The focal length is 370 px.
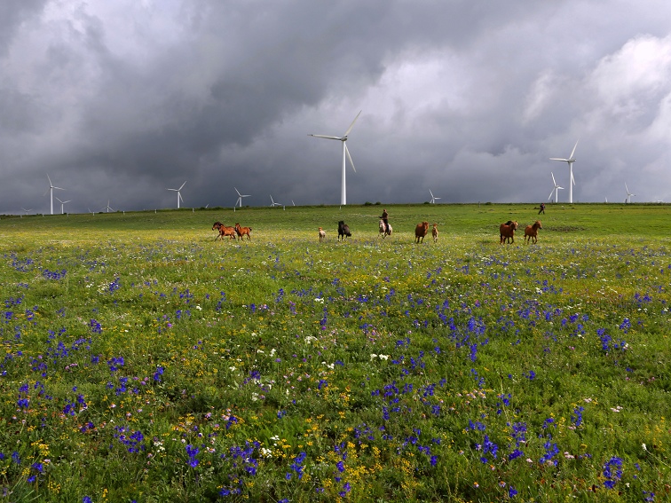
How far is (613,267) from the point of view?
684 inches

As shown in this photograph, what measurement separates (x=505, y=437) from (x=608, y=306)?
8534 millimetres

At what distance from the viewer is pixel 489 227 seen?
58934 millimetres

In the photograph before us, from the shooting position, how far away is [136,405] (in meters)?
6.51

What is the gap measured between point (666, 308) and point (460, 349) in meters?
7.33

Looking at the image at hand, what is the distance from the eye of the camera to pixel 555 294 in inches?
511

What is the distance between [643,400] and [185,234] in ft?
154

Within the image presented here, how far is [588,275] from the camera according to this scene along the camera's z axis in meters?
16.1

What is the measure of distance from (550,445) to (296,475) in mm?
3788

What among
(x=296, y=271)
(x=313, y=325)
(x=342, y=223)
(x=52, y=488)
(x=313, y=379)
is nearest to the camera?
(x=52, y=488)

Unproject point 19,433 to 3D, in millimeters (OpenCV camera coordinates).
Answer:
(-4794, 2768, 5620)

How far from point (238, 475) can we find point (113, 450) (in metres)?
1.97

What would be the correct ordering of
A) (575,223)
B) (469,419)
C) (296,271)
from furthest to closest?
(575,223)
(296,271)
(469,419)

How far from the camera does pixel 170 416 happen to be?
6.36m

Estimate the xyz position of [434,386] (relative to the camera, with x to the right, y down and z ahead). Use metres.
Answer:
(1.97, 2.70, 7.40)

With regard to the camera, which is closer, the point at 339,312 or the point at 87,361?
the point at 87,361

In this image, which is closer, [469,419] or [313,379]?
[469,419]

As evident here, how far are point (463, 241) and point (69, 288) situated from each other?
96.9ft

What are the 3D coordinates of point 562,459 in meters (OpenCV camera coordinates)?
(3.23, 2.97, 5.28)

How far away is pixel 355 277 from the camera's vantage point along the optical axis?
15.5m

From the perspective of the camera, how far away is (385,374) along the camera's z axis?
797 cm

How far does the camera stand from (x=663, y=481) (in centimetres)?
474

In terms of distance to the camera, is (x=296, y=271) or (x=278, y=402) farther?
(x=296, y=271)
